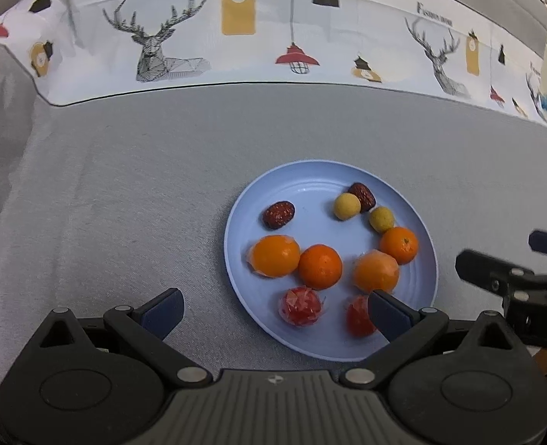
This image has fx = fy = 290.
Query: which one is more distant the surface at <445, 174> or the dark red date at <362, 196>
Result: The farther one is the surface at <445, 174>.
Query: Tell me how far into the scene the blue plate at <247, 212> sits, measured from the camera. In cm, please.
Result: 26.3 centimeters, roughly.
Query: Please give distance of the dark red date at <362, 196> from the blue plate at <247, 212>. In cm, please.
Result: Close to 11.8 centimeters.
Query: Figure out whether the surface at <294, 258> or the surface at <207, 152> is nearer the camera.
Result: That's the surface at <294, 258>.
